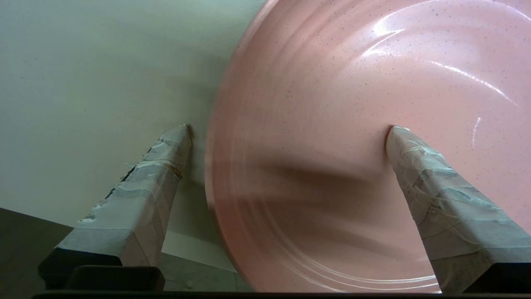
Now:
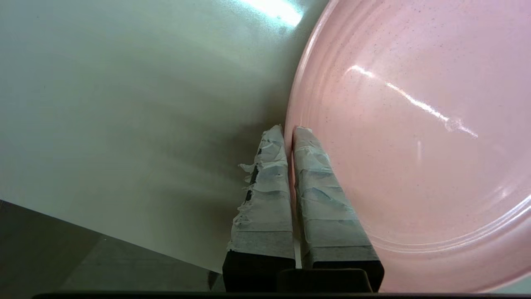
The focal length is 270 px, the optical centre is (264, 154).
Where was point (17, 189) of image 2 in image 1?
out of view
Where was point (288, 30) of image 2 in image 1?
out of view
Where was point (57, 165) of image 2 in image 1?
[21, 154]
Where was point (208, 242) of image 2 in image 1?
[198, 229]
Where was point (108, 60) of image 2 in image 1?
[48, 25]
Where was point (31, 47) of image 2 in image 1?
out of view
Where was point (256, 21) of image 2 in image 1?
out of view
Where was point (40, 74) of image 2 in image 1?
out of view
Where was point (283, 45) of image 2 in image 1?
out of view
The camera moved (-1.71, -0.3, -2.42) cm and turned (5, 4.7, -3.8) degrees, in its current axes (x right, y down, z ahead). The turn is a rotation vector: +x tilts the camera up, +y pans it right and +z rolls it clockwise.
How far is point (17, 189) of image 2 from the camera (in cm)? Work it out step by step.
Match in image 1: out of view, so can't triangulate
Estimated depth ≈ 14.7 cm
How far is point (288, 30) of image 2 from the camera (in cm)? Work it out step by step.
Match in image 1: out of view, so can't triangulate
Estimated depth ≈ 12.9 cm
